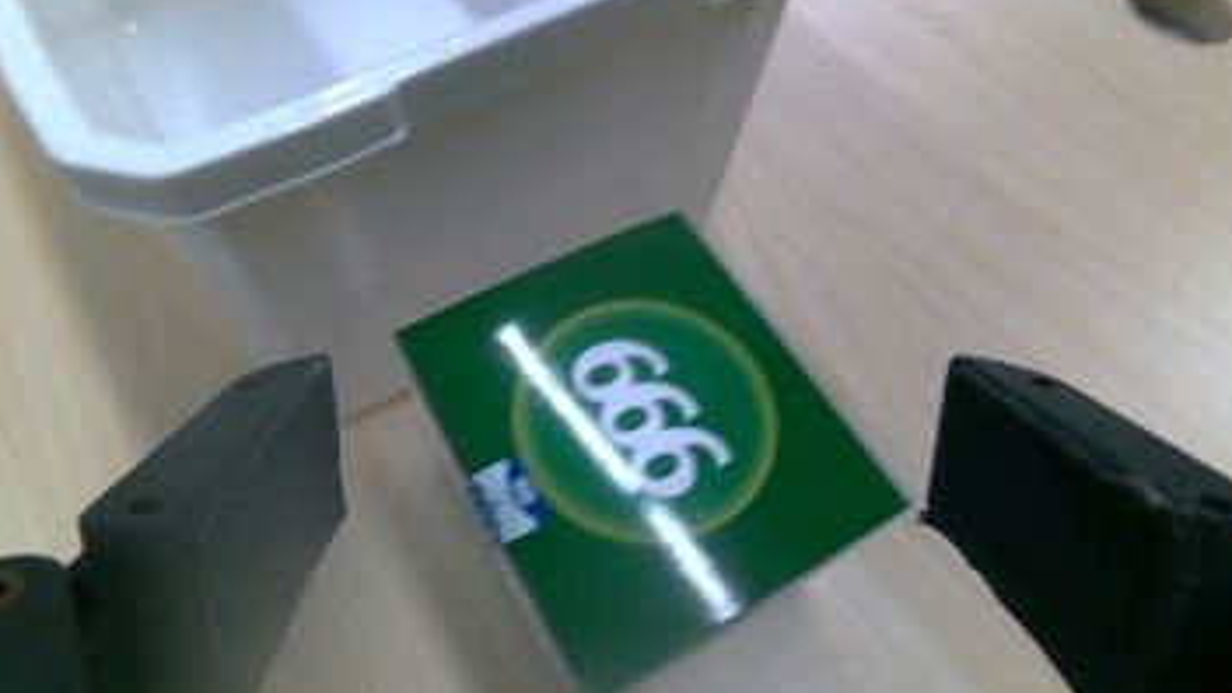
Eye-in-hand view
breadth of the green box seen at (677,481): 7.3 centimeters.
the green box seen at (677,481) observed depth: 15.1 centimeters.
